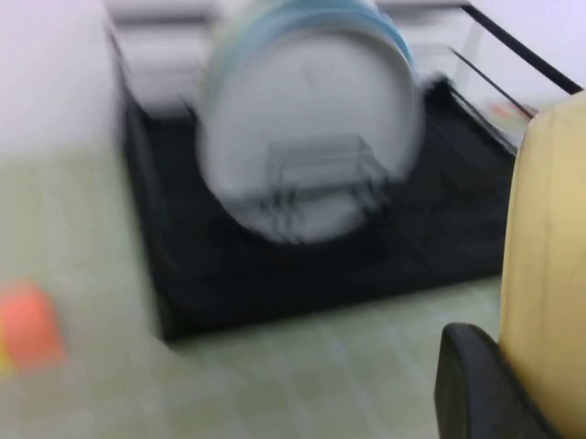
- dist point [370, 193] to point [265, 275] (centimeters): 13.7
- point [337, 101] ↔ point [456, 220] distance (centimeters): 19.1
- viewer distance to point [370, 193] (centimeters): 55.0
